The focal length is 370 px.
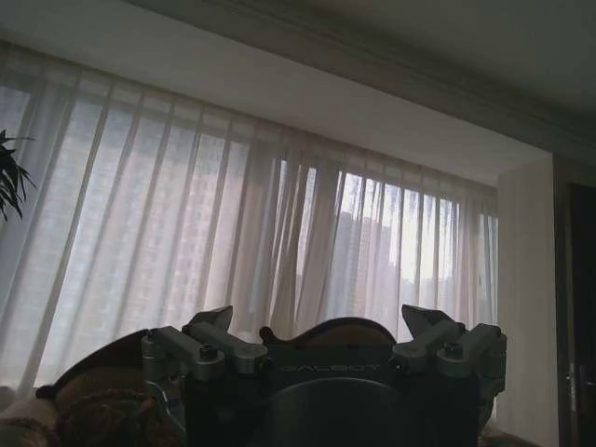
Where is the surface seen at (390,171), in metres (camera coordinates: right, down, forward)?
(0.732, -0.455, 2.965)

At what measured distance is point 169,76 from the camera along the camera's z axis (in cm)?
211.5

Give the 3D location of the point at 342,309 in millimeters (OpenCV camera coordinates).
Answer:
(301, 581, 2617)

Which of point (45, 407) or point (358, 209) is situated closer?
point (45, 407)

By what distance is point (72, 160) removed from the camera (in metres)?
2.177

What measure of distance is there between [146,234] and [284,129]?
120.4 centimetres

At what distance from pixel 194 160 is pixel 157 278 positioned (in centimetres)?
79.6

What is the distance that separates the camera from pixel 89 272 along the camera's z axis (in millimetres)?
2107

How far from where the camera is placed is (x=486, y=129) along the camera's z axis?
2.127 m

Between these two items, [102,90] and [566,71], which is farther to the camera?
[102,90]

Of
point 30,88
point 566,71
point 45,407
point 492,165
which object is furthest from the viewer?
point 492,165

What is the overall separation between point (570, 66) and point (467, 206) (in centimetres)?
143.3

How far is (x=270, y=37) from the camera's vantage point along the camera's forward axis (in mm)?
1740

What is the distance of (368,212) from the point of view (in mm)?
2832

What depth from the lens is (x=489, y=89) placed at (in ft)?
6.885

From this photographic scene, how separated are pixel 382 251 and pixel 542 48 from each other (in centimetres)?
157.6

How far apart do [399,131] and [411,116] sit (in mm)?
218

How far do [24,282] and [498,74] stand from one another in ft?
9.333

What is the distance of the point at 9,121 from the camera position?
6.911 feet

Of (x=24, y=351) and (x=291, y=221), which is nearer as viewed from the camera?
(x=24, y=351)

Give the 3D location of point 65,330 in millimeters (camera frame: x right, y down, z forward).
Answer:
(-1301, 567, 2020)

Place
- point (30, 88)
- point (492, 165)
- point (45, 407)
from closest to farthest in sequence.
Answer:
point (45, 407) → point (30, 88) → point (492, 165)

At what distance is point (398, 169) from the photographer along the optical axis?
9.811 feet
